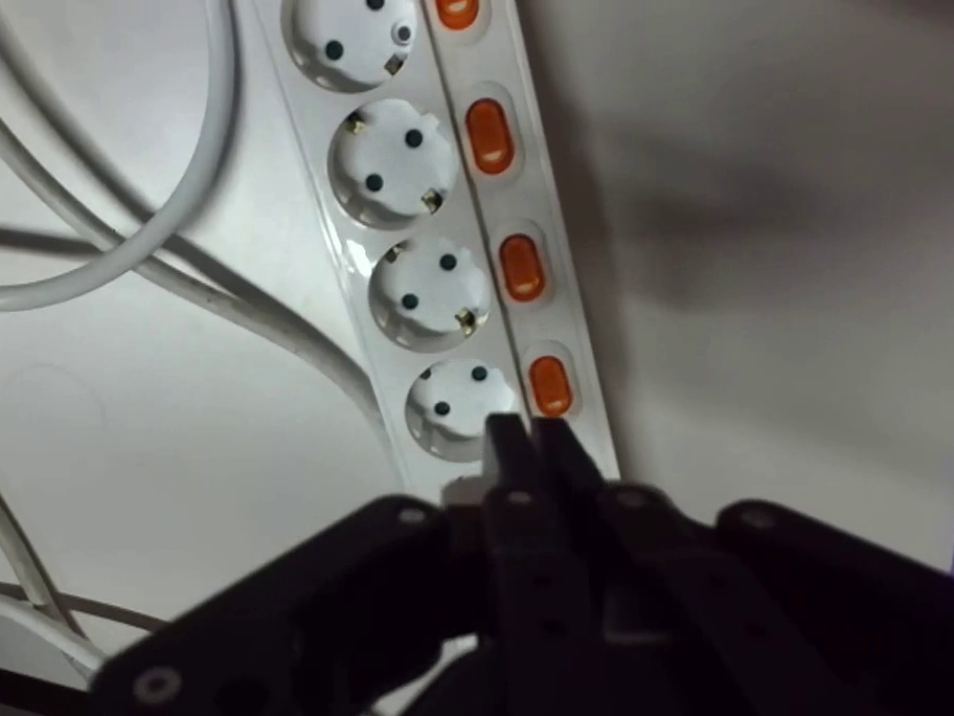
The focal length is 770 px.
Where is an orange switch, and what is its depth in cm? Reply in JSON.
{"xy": [487, 124], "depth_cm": 22.7}
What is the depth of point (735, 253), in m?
0.28
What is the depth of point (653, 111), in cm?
25.9
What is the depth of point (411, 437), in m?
0.27
